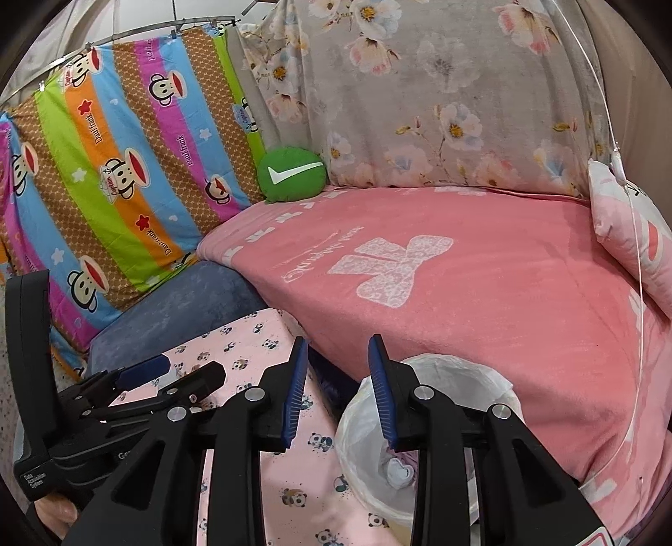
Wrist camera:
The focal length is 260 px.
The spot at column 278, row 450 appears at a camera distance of 7cm.
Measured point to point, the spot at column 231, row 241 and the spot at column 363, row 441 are 86cm apart.
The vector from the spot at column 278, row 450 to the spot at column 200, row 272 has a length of 104cm.
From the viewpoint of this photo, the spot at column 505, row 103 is 51cm away.
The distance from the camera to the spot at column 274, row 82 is 92cm.
